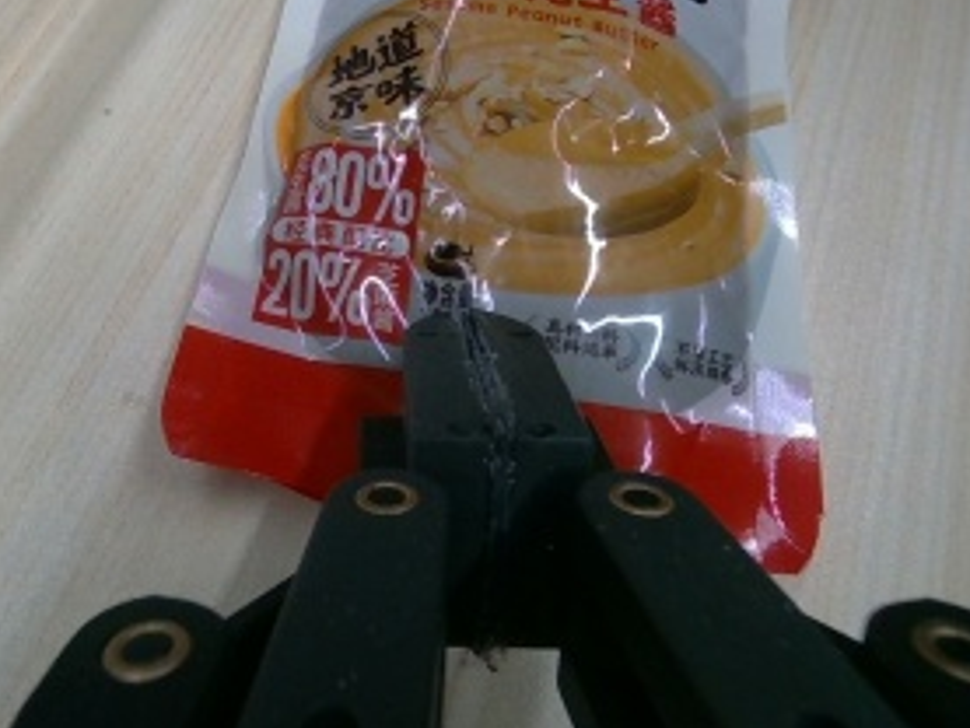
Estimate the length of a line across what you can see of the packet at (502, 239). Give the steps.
Actual span ~ 9.7 cm
Edge pixels: (215, 239), (796, 239)
Apparent span = 796 - 215 = 581 px
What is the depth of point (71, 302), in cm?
11.8
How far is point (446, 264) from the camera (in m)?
0.10
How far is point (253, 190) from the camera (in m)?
0.12
